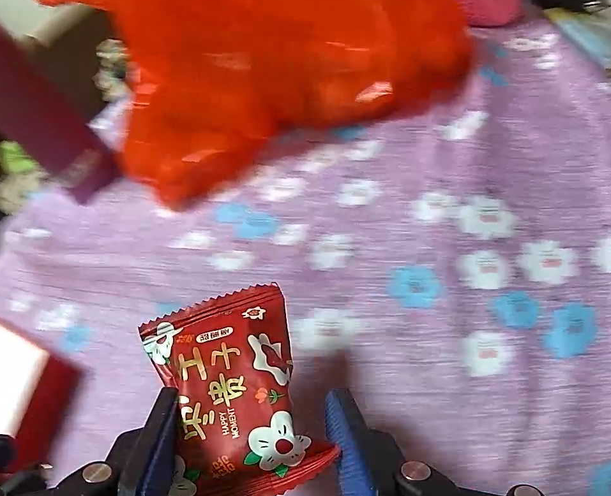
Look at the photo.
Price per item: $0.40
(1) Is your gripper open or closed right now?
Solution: My gripper is open, with its two fingers spread apart.
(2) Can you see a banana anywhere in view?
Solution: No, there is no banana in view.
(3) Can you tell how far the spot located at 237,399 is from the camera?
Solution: 0.099 m
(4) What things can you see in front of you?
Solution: I can see a small red packet with flower designs, a shiny orange-red plastic bag, a dark red box-like object, part of a red and white object, and a purple cloth with a floral pattern.
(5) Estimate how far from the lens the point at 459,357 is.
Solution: 0.129 m
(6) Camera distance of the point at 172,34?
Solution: 0.190 m
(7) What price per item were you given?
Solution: The price per item is $0.40.
